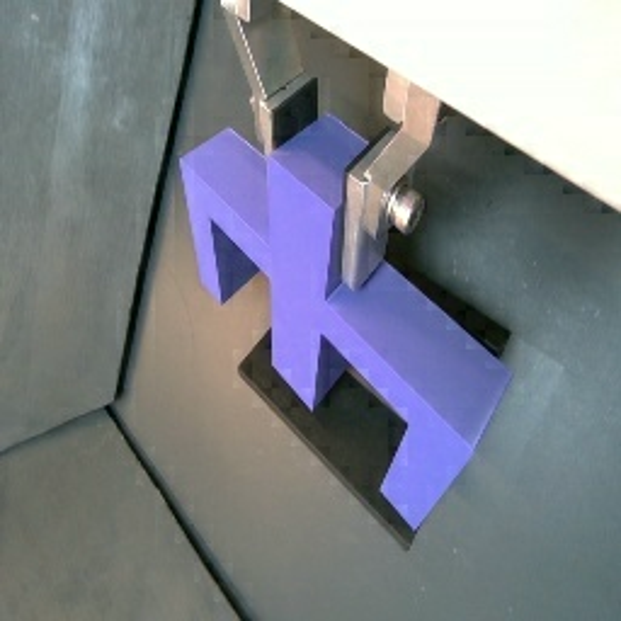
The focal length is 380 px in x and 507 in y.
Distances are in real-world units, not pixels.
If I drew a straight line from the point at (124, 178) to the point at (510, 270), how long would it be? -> Roughly 11.1 inches
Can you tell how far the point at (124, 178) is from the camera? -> Roughly 12.0 inches
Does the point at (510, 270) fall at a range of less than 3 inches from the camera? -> No
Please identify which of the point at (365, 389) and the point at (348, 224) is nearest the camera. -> The point at (348, 224)
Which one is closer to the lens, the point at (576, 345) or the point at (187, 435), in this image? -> The point at (576, 345)
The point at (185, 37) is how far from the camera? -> Roughly 11.0 inches
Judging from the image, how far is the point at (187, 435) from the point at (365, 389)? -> Roughly 6.8 inches
